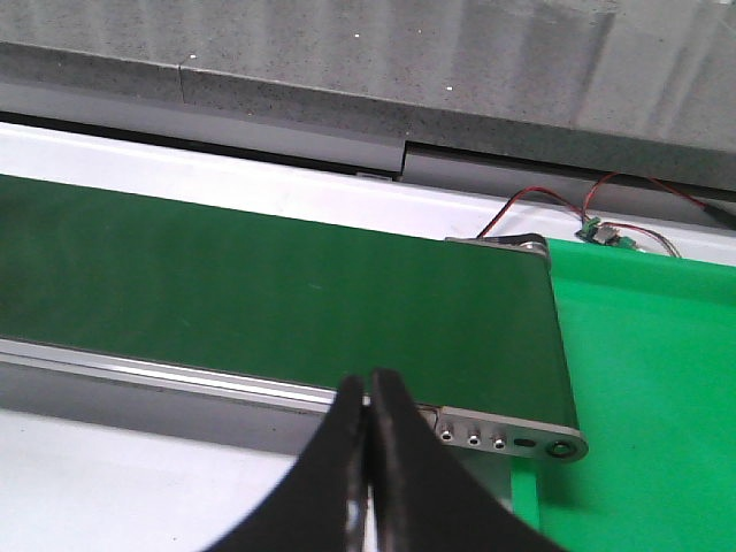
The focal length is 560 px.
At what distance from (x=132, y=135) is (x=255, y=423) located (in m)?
0.367

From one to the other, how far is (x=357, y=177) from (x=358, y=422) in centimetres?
48.4

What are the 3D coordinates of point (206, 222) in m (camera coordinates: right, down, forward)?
(-0.117, -0.029, 0.397)

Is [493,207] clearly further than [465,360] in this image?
Yes

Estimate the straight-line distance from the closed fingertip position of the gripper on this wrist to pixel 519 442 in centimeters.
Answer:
21.5

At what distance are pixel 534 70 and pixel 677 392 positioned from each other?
1.127ft

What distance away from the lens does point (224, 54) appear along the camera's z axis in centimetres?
53.6

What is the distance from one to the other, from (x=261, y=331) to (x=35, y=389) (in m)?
0.148

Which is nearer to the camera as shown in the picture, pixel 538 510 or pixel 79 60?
pixel 538 510

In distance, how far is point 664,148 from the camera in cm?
49.3

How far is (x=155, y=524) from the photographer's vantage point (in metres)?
0.307

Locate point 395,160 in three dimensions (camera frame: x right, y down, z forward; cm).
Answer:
(2.2, -10.1, 55.0)

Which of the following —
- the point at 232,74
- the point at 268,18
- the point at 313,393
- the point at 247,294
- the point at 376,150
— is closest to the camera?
the point at 313,393

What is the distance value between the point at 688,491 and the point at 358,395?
32.9 cm

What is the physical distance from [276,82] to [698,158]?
14.78 inches

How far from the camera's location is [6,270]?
0.344m

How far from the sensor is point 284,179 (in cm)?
55.0

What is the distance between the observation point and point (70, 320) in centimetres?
32.2

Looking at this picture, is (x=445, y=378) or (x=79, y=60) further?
(x=79, y=60)

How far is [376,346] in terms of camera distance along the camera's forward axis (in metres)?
0.333

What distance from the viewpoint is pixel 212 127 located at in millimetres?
551

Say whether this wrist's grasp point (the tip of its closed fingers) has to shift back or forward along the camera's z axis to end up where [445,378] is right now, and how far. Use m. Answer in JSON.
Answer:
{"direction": "forward", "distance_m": 0.202}

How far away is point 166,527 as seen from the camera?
0.307 m

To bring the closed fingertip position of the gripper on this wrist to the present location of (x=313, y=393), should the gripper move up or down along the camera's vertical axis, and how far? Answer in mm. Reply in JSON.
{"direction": "down", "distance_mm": 39}

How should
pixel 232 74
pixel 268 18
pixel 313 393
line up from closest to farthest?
1. pixel 313 393
2. pixel 232 74
3. pixel 268 18

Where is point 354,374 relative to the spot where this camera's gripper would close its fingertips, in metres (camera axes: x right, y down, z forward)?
(-0.011, 0.030, 0.200)

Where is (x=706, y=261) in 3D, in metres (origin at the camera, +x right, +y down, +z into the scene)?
(0.274, -0.002, 0.467)
